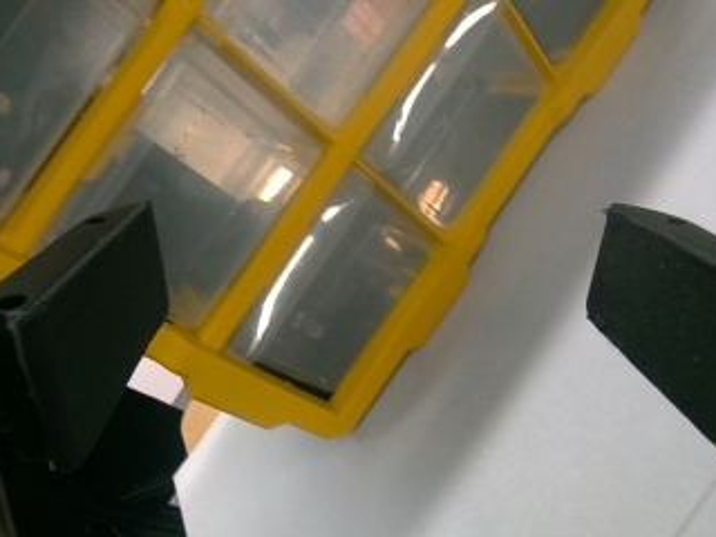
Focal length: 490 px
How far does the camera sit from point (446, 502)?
Approximately 235mm.
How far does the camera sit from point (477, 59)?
Approximately 269mm.
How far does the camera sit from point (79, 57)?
Approximately 180mm.
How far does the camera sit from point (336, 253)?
Approximately 262mm.
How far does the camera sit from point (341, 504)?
Approximately 277mm.
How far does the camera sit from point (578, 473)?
Approximately 203mm.
